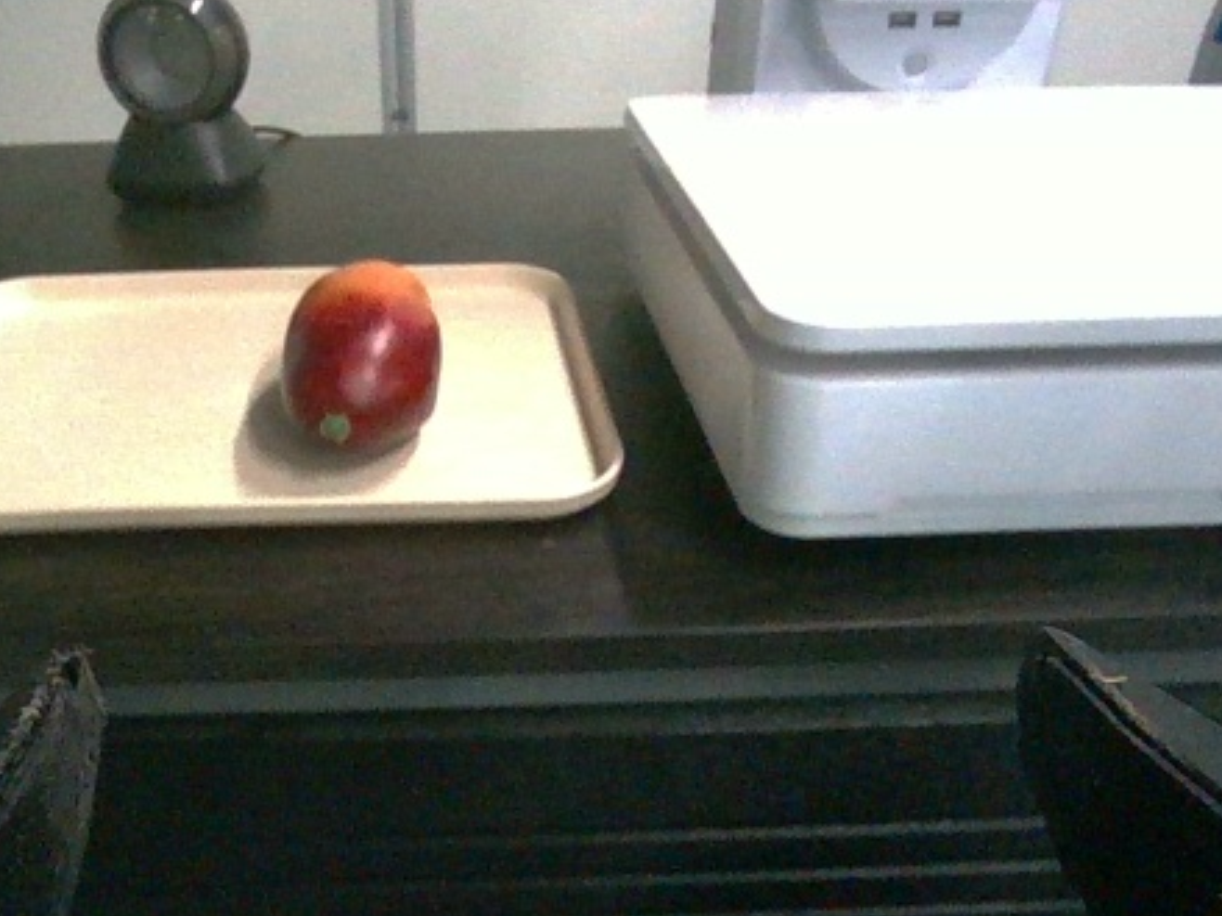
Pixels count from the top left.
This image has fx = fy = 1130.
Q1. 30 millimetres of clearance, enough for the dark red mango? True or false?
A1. False.

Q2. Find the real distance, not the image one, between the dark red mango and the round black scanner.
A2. 376 millimetres.

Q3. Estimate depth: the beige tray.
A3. 474 millimetres.

